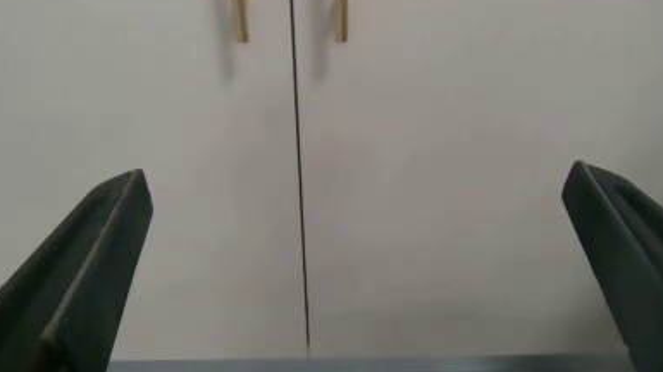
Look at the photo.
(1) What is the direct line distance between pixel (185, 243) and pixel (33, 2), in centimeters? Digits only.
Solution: 26.4
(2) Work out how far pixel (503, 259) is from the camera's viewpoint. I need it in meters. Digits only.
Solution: 0.613
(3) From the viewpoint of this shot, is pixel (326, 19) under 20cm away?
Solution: No.
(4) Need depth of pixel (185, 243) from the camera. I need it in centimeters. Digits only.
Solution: 58.8
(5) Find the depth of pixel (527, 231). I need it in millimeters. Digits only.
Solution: 591
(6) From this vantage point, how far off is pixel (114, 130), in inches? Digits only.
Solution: 19.9
